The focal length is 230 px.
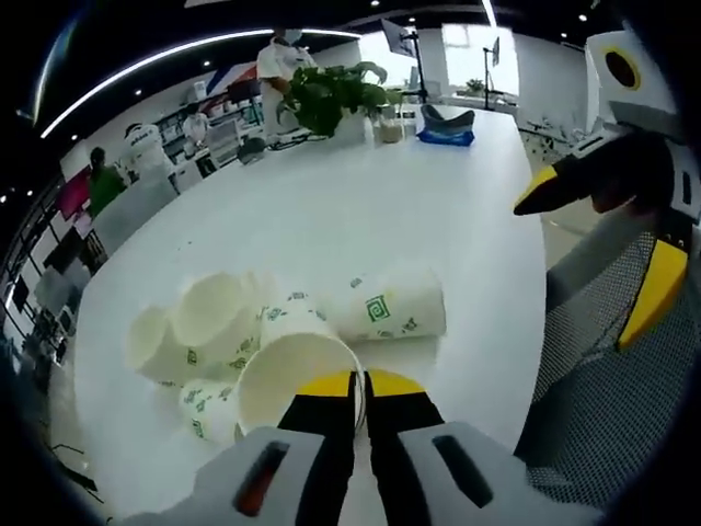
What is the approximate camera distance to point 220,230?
0.414 metres

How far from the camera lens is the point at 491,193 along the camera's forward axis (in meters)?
0.356

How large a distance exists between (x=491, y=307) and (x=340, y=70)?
724mm

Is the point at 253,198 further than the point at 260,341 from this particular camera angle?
Yes

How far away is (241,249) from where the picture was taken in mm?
349

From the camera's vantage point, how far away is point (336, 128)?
651 mm

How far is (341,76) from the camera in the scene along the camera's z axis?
0.516 m

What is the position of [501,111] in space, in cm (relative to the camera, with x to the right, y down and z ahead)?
(184.8, -192.8, 205.1)

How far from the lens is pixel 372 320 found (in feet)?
0.552

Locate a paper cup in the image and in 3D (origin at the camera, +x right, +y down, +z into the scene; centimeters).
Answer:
(286, 378), at (-4.1, 6.8, 12.0)

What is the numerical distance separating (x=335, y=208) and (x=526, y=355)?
13.65 inches

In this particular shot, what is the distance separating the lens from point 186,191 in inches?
30.88

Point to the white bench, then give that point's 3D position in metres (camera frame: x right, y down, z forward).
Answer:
(362, 207), at (0.009, -0.090, 0.375)

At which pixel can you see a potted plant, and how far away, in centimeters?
(329, 94), 51.7 centimeters

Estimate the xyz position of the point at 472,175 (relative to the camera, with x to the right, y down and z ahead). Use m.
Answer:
(0.241, -0.179, 0.414)

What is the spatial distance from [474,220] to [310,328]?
0.277m

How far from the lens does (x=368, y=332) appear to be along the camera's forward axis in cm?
17.5

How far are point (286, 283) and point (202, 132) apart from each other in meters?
3.853

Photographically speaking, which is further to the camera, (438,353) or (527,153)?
(527,153)

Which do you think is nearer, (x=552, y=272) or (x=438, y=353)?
(x=438, y=353)
